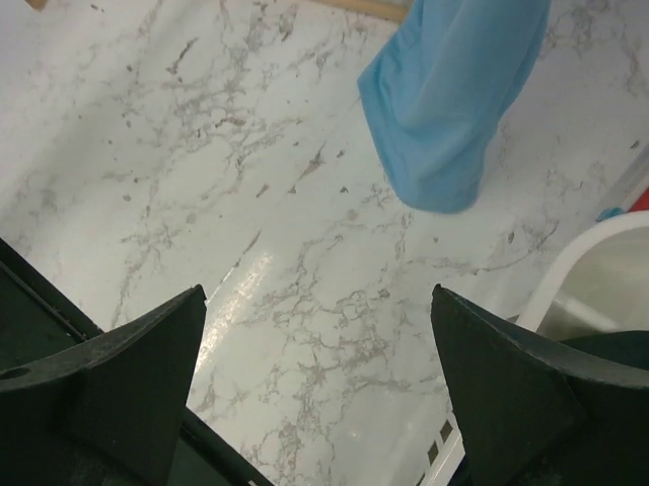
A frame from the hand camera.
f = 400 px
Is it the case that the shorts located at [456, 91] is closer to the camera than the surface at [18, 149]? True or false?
True.

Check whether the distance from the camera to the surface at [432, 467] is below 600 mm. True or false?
True.

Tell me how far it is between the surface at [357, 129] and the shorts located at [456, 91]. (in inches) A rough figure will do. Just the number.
8

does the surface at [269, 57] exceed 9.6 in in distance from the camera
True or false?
True.

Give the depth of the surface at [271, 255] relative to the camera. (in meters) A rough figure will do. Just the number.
0.46

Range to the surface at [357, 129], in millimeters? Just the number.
480

